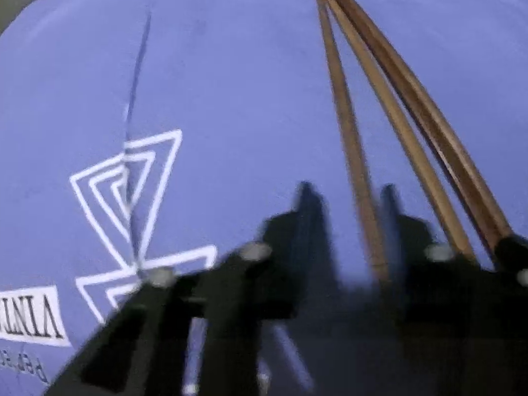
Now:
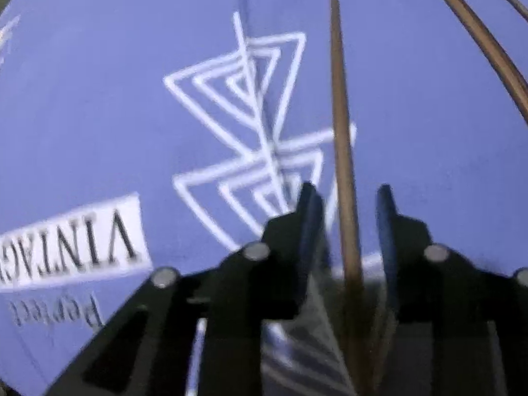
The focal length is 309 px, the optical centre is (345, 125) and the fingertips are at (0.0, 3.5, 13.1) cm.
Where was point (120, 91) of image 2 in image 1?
[43, 183]
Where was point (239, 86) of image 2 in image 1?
[119, 193]
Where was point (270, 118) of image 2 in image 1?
[137, 236]
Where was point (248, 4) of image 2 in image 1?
[135, 90]
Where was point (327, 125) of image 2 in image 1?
[187, 246]
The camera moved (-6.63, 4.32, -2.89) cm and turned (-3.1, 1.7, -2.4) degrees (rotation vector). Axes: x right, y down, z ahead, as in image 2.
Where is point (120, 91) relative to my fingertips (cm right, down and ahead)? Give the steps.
Same point in image 1: (43, 183)
Lens distortion: too large to triangulate
Estimated depth ≈ 14.6 cm
Right of the camera ≈ -13.2 cm
Down from the camera ≈ -2.0 cm
From the fingertips = (right, down, depth) - fingertips = (-13.2, -2.0, 14.6) - (0.0, 3.5, 13.1) = (-13.2, -5.5, 1.5) cm
Between the fingers? no
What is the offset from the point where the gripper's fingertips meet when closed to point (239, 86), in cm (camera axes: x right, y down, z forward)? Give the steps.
Same point in image 1: (119, 193)
Lens distortion: too large to triangulate
Estimated depth ≈ 15.2 cm
Right of the camera ≈ -5.5 cm
Down from the camera ≈ -2.0 cm
From the fingertips = (right, down, depth) - fingertips = (-5.5, -2.0, 15.2) - (0.0, 3.5, 13.1) = (-5.5, -5.5, 2.1) cm
Between the fingers? no
